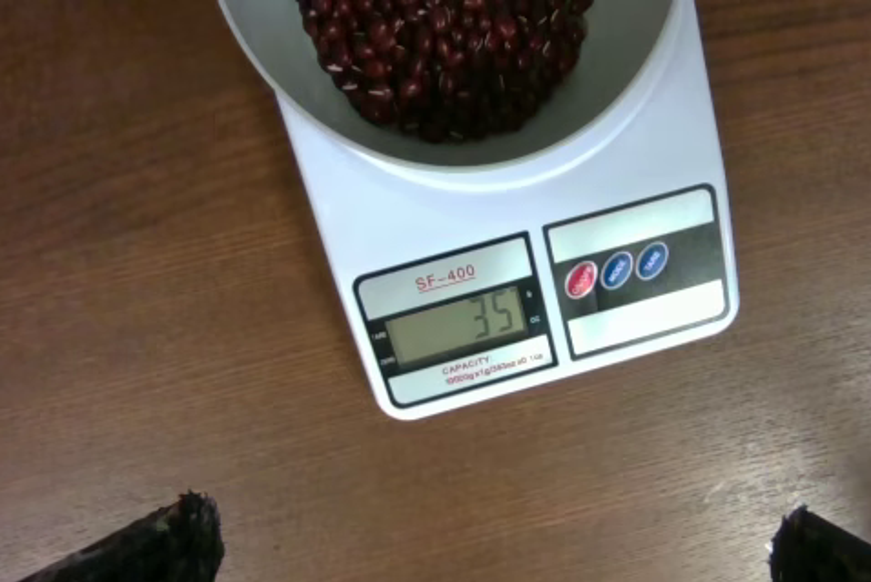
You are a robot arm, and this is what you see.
How close are the fingertips to the display seen at (x=476, y=320), distance-wise? 0.139m
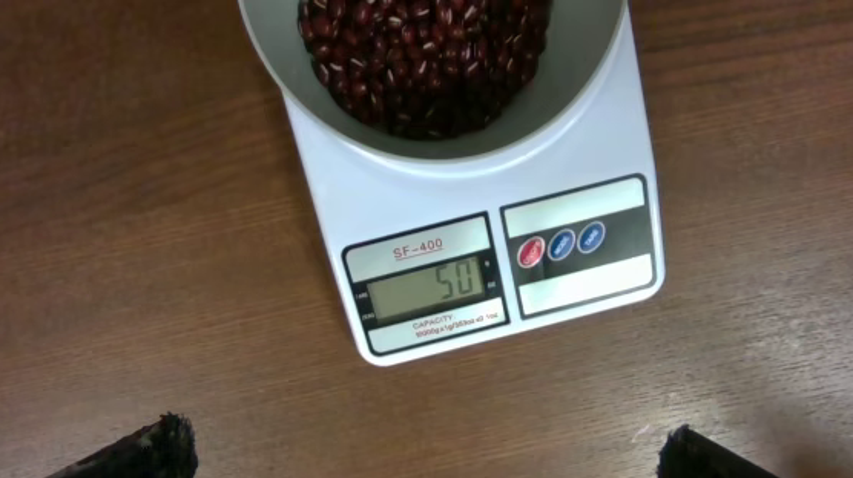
How close are the fingertips to the white scale seen at (x=488, y=250), distance-wise? 0.143m
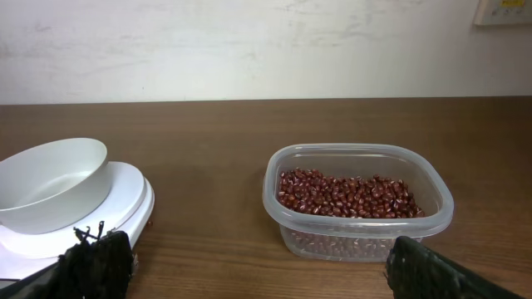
How close are the fingertips to the white scale seen at (x=30, y=252), distance-wise? 0.272m
